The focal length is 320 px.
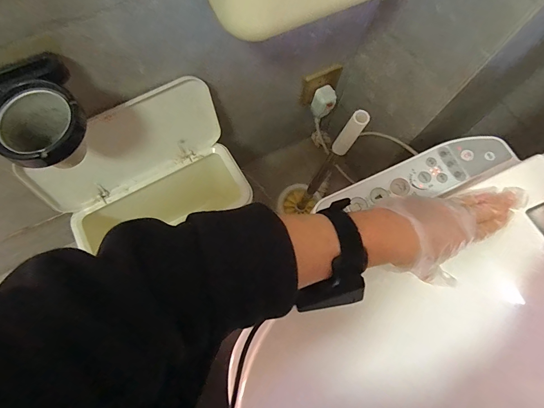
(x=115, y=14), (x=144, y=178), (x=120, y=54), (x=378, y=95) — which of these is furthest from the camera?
(x=378, y=95)

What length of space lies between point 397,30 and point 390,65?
0.069 metres

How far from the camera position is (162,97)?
1.603 feet

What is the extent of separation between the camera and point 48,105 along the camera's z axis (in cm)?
35.6

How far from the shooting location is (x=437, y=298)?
38.7cm

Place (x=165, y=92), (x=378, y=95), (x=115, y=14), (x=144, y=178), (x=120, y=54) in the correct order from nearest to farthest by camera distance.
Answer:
(x=115, y=14) < (x=120, y=54) < (x=165, y=92) < (x=144, y=178) < (x=378, y=95)

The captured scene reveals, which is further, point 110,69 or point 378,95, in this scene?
point 378,95

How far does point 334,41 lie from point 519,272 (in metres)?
0.473

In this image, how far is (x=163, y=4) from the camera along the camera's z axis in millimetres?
380

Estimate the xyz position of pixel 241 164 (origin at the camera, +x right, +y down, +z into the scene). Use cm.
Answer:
(-8.6, -10.9, 88.6)

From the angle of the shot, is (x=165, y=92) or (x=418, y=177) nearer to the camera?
(x=418, y=177)

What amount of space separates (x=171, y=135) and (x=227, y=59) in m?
0.155

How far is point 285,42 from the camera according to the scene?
553mm

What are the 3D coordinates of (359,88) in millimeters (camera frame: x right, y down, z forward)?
(188, -252, 730)

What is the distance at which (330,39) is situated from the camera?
1.984ft

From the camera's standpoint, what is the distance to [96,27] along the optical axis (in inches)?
14.10

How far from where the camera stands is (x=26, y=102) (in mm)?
339

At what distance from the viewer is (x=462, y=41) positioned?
18.79 inches

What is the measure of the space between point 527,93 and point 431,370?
56.7cm

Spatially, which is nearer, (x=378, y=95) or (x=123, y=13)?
(x=123, y=13)

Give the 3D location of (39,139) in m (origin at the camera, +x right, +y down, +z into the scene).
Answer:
(-0.289, -0.081, 0.377)

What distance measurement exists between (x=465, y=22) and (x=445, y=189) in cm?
23.0

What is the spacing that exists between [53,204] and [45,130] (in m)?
0.207
